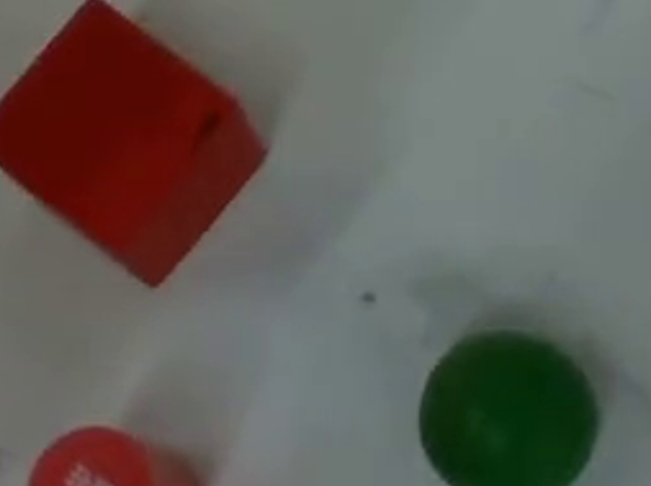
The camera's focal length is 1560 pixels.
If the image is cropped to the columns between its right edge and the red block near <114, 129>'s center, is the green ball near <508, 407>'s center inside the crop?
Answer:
yes
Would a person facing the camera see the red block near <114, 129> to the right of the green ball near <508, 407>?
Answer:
yes
